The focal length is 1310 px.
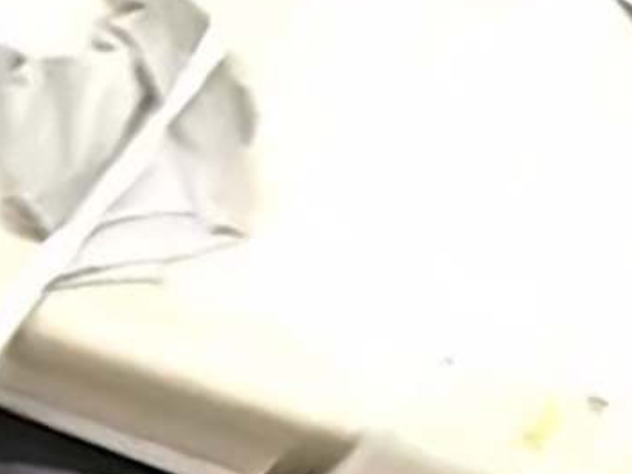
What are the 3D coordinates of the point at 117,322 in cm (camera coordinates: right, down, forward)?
(-6.2, 2.7, 41.3)

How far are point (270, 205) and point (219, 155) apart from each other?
0.076 ft

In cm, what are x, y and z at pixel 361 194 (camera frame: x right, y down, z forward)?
(1.5, -1.4, 43.6)

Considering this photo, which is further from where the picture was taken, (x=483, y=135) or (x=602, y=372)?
(x=483, y=135)

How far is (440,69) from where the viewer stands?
46.1 centimetres

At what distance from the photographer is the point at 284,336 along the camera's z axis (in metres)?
0.412

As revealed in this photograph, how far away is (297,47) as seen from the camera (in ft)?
1.480

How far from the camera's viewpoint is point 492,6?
47.7cm

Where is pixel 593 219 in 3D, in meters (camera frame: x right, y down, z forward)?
(0.092, -0.006, 0.435)

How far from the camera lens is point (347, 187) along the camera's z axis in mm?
436

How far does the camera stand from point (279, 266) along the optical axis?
1.385 ft

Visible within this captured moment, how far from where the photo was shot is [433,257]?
42.8 cm

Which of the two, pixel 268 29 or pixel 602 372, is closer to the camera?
pixel 602 372

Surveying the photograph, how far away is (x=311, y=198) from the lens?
433 millimetres

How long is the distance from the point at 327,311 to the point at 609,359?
0.291ft

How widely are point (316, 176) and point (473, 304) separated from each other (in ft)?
0.219

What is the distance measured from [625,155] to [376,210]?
8.9 centimetres

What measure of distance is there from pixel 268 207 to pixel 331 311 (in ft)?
0.136

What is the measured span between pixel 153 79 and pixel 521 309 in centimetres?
14.0

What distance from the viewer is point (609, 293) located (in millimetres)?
421
